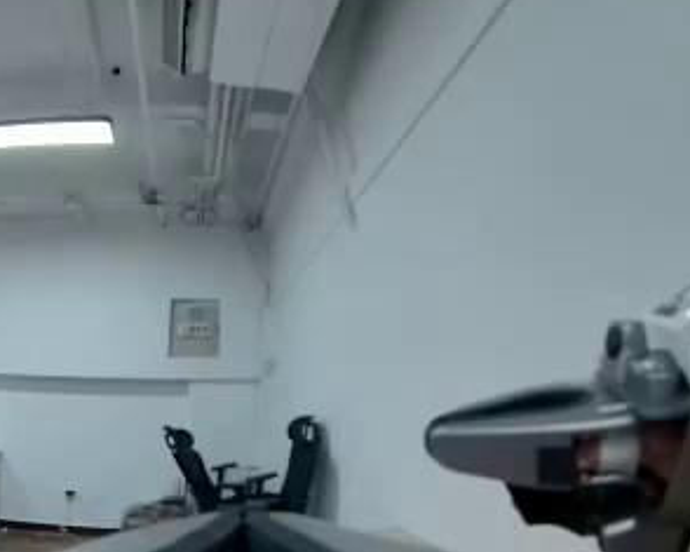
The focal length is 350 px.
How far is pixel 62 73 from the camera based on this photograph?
1732mm

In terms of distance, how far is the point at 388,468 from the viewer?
1223mm

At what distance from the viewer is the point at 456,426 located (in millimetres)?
187

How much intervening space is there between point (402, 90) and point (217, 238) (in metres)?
2.330

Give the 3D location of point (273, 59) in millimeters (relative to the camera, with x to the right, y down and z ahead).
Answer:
(-287, -1059, 1629)

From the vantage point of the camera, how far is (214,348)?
2827 millimetres

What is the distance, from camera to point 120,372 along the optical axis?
7.983 ft

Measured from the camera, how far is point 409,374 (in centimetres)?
121.7

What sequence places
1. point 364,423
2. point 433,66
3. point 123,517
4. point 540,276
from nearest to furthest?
point 540,276, point 433,66, point 364,423, point 123,517

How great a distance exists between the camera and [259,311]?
3.099m

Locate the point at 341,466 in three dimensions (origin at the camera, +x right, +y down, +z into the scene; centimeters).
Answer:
(2.2, 89.0, 155.6)

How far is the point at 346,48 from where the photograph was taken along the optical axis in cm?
184.3

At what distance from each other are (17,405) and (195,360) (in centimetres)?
167.0

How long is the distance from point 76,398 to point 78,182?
1.909 metres

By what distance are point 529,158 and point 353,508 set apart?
143.5 cm

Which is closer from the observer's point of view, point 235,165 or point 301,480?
point 301,480

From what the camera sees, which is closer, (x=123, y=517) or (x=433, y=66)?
(x=433, y=66)

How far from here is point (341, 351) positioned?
1.716 m

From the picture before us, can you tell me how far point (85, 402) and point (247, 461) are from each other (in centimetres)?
149.6

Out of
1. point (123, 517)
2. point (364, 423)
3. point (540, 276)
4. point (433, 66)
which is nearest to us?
point (540, 276)

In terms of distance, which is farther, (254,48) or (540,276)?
(254,48)

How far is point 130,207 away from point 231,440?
2290 mm

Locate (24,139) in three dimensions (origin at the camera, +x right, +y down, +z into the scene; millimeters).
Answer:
(-1785, -921, 1517)
